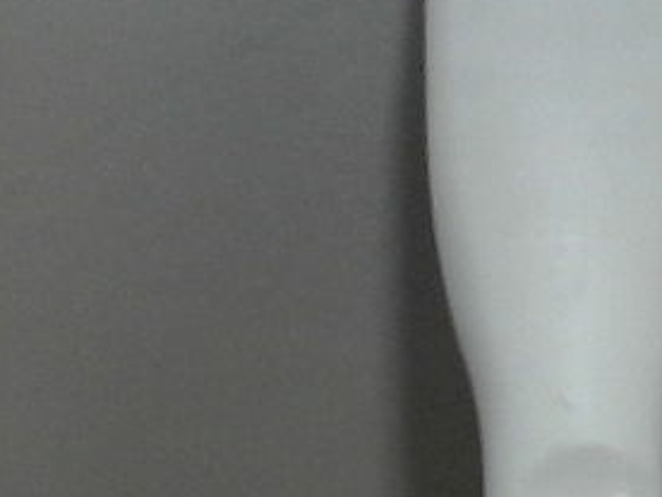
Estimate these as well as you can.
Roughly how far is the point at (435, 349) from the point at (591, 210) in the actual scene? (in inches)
3.3 in
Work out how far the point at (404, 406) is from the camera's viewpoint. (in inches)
9.3 in
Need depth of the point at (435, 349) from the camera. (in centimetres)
23.4 cm
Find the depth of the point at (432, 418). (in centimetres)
23.3 cm
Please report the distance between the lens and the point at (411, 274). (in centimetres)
23.8 cm
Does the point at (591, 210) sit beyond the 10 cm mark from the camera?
yes
